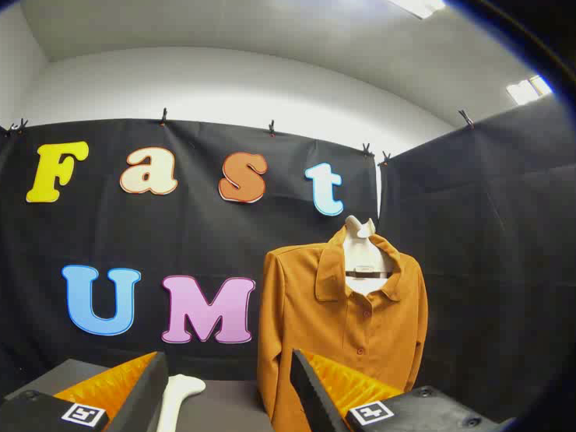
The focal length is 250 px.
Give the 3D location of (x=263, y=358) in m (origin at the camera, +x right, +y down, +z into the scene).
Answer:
(-0.032, 0.294, 0.394)

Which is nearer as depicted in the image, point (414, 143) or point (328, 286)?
point (328, 286)

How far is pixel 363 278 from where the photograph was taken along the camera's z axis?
47.9cm

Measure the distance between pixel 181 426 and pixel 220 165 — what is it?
3.281ft

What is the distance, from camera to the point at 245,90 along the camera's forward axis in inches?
46.37

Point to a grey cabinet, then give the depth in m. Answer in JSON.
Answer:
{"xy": [226, 431], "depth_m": 0.274}

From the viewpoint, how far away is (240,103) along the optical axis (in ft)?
3.738

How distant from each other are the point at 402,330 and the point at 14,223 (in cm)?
136.7

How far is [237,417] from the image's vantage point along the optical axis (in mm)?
325

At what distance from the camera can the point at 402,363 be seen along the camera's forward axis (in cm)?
45.3

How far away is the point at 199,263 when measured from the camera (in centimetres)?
88.0

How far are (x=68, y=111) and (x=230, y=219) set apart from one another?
40.71 inches

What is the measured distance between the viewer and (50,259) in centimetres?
62.6

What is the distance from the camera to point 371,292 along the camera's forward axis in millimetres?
469

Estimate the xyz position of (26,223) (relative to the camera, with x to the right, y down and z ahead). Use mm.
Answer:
(-1001, -16, 600)

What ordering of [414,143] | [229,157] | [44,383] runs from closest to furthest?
[44,383] < [229,157] < [414,143]

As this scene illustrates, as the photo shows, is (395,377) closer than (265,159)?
Yes

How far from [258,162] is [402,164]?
75.1 centimetres

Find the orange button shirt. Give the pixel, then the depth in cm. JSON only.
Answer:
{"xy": [342, 330], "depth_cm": 42.8}
